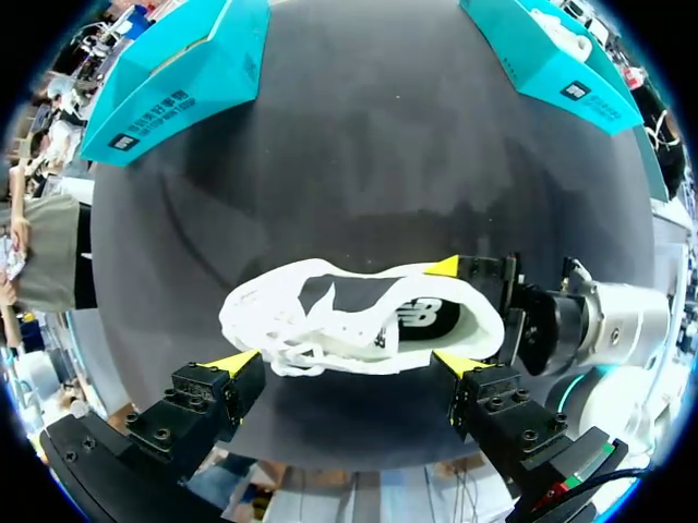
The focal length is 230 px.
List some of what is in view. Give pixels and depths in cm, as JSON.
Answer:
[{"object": "shoe", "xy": [360, 327], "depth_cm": 17.3}]

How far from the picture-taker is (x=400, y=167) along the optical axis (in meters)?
0.25

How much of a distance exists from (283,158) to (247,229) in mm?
102

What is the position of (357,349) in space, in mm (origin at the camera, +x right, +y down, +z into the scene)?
(8, 66, 176)

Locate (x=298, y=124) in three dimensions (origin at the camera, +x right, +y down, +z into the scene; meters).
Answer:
(-0.064, -0.185, 0.255)

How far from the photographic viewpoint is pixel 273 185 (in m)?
0.27

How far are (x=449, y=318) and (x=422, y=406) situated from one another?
0.540 ft

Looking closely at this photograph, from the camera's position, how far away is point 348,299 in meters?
0.19

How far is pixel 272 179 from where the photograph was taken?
26.5cm

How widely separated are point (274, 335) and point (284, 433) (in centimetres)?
24.9

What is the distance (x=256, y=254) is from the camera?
0.28 meters

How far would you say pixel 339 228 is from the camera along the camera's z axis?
265mm

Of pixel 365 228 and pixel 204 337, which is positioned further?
pixel 204 337

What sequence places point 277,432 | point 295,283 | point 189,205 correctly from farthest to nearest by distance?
point 277,432
point 189,205
point 295,283

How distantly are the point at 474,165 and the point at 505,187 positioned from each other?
5.3 centimetres

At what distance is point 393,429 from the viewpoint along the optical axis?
0.946ft

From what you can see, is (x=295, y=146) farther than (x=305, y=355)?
Yes

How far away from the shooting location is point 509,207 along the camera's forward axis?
24.1 centimetres
